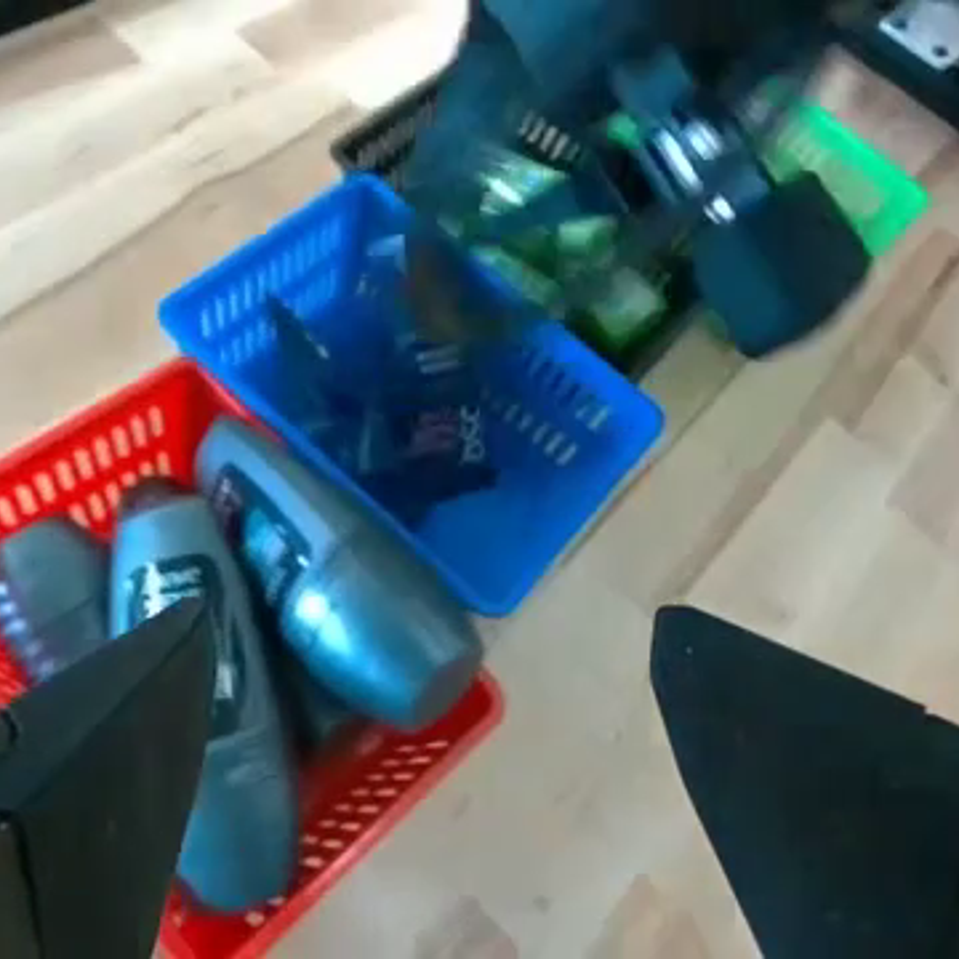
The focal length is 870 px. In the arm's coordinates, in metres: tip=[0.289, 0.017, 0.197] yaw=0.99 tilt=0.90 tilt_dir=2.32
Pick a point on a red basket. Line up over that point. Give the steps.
Red basket: at (129, 440)
Going straight down, the gripper lands at: (241, 817)
Error right in the image ≈ -0.044 m
Error up in the image ≈ 0.122 m
Image right, in the arm's axes = (cos(yaw), sin(yaw)) = (cos(0.99), sin(0.99)) = (0.549, 0.836)
Image up, in the arm's axes = (-sin(yaw), cos(yaw)) = (-0.836, 0.549)
Move = error right × image right + error up × image up = -0.044 × (0.549, 0.836) + 0.122 × (-0.836, 0.549) = (-0.126, 0.030) m
New position = tip + move = (0.289, 0.017) + (-0.126, 0.030) = (0.163, 0.047) m
Length of the move = √((-0.126)² + 0.030²) = 0.130 m
Lined up already (within 0.02 m)? 0.130 ≥ 0.02, so no
